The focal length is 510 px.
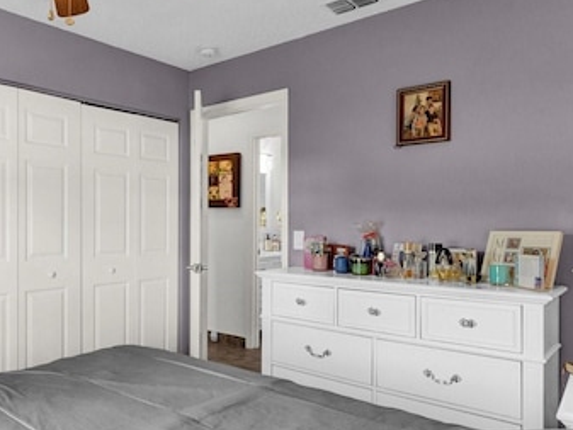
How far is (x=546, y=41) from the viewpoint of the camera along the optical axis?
2.88 metres

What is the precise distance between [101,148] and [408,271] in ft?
7.04

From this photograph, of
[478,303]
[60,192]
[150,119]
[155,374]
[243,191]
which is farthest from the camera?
[243,191]

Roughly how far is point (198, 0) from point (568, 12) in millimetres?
1851

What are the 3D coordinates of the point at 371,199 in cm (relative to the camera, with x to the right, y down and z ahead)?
(50, -9, 336)

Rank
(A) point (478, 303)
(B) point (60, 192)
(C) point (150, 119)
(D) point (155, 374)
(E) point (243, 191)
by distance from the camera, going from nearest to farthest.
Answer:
1. (D) point (155, 374)
2. (A) point (478, 303)
3. (B) point (60, 192)
4. (C) point (150, 119)
5. (E) point (243, 191)

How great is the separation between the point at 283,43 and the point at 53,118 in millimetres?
1676

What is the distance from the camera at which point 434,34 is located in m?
3.17

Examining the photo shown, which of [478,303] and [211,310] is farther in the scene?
[211,310]

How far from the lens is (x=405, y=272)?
10.1 ft

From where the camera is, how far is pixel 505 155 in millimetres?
2980

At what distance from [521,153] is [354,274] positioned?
106cm

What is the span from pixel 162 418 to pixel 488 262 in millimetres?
2044

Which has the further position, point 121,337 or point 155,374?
point 121,337

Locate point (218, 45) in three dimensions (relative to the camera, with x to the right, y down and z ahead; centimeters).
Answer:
(-50, -120, 364)

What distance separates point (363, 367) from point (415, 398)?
29 cm

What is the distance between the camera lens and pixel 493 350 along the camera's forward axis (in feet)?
8.28

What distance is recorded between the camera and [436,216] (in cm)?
316

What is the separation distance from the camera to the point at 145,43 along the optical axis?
138 inches

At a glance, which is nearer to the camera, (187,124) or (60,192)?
(60,192)

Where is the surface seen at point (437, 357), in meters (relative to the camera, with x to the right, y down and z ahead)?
(0.70, 0.69, 2.64)

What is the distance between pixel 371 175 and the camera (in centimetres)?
337

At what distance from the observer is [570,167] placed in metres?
2.82
